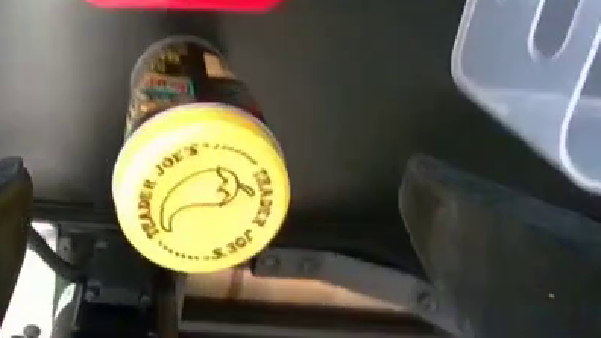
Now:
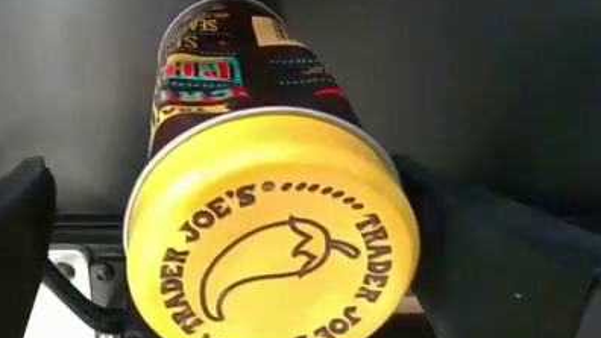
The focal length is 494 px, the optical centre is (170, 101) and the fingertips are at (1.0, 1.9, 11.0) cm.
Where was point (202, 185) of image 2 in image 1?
[168, 142]
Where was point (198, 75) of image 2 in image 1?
[165, 87]
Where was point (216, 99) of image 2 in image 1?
[176, 102]
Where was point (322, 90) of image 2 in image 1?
[244, 101]
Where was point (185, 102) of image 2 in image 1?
[157, 102]
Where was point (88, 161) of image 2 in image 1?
[65, 154]
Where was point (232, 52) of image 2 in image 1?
[189, 75]
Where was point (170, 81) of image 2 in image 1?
[147, 89]
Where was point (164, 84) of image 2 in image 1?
[142, 90]
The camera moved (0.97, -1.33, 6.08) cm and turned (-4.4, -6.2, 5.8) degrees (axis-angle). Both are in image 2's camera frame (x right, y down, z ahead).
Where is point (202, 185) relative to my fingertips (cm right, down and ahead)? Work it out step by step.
Match in image 1: (168, 142)
Lens distortion: small
With the camera's turn undone = (168, 142) rotated by (4.4, 6.2, -5.8) degrees = (224, 101)
Shift in y = 101 - 185 = -84 px
Pixels from centre = 101 - 101 = 0 px
Depth = (focal length × move down - pixels from centre × move ahead) / shift = (494 × (-1.33) - 0 × 6.08) / (-84) = (-657.02 - 0) / (-84) = -657.02 / (-84) = 7.8 cm
Right of the camera = (x - centre x) × depth / focal length = (202 - 170) × 7.8 / 494 = 0.5 cm
Down from the camera = (y - centre y) × depth / focal length = (185 - 101) × 7.8 / 494 = 1.3 cm
Offset = (right, down, depth) - fingertips = (0.5, 1.3, 7.8) - (1.0, 1.9, 11.0) = (-0.5, -0.6, -3.2) cm
Would closing now pinch that exact spot? maybe
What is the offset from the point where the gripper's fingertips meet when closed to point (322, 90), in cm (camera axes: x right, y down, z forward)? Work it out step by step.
Match in image 1: (244, 101)
Lens distortion: small
With the camera's turn undone = (244, 101) rotated by (4.4, 6.2, -5.8) degrees = (298, 52)
Shift in y = 52 - 90 = -38 px
Pixels from centre = 52 - 101 = -49 px
Depth = (focal length × move down - pixels from centre × move ahead) / shift = (494 × (-1.33) - (-49) × 6.08) / (-38) = (-657.02 - (-297.92)) / (-38) = -359.1 / (-38) = 9.5 cm
Right of the camera = (x - centre x) × depth / focal length = (322 - 170) × 9.5 / 494 = 2.9 cm
Down from the camera = (y - centre y) × depth / focal length = (90 - 101) × 9.5 / 494 = -0.2 cm
Offset = (right, down, depth) - fingertips = (2.9, -0.2, 9.5) - (1.0, 1.9, 11.0) = (1.9, -2.1, -1.5) cm
Would closing now pinch that exact spot? no
